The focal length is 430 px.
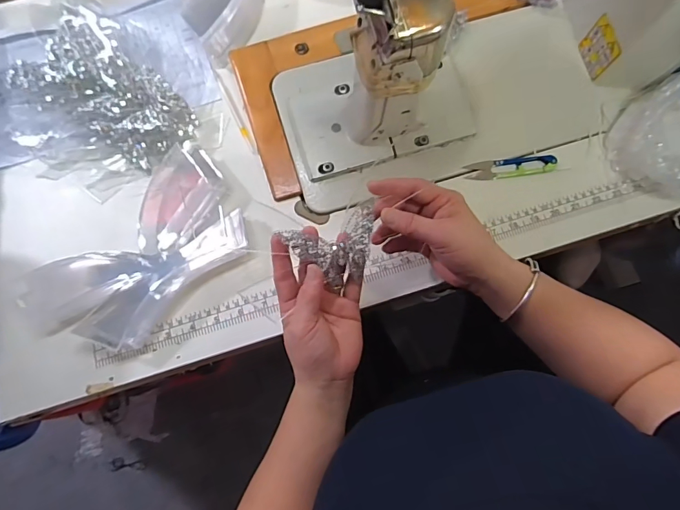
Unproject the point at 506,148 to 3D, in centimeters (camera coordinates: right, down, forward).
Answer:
(19.5, -12.5, 49.0)

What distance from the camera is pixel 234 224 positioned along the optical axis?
1.586ft

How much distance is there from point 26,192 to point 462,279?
0.493 metres

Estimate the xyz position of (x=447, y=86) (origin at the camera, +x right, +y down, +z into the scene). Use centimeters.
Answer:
(12.5, -19.4, 49.0)

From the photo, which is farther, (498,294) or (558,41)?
(558,41)

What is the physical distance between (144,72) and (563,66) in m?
0.490

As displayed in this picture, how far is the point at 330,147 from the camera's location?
490 millimetres

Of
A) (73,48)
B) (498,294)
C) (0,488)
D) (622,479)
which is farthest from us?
(0,488)

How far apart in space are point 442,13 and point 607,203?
0.954ft

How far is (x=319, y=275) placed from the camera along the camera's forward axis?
1.252 ft

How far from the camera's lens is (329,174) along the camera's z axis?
48.9 cm

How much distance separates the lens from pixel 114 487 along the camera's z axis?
3.742ft

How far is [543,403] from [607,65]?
38.6cm

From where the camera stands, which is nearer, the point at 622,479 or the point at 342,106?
the point at 622,479

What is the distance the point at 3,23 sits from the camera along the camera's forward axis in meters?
0.592

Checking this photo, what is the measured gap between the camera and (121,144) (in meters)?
0.504

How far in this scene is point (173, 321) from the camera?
470 mm

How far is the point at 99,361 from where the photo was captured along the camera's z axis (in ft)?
1.523

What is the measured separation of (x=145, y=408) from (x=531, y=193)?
3.070 feet

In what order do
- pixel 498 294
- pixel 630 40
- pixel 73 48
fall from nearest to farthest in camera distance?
pixel 498 294, pixel 630 40, pixel 73 48

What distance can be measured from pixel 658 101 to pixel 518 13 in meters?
0.195

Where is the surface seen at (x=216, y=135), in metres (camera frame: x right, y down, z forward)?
(-0.144, -0.141, 0.523)

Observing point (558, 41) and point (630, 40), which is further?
point (558, 41)
